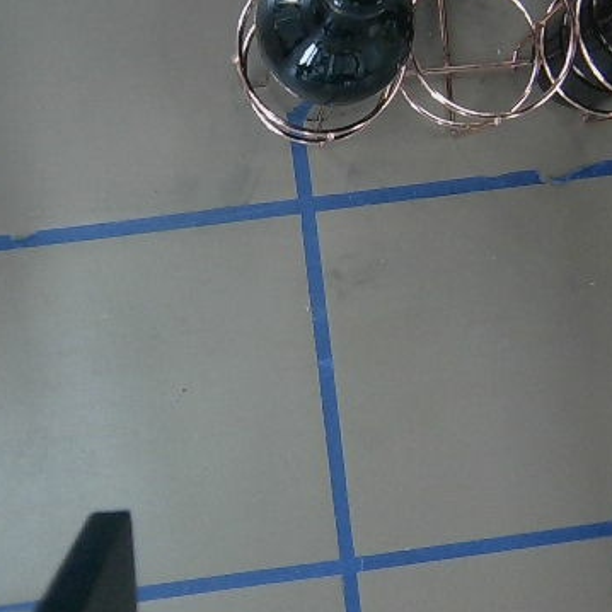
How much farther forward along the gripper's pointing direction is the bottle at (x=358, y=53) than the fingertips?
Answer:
Approx. 183 mm.
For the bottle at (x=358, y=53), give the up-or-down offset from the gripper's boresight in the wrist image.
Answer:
Up 112 mm.
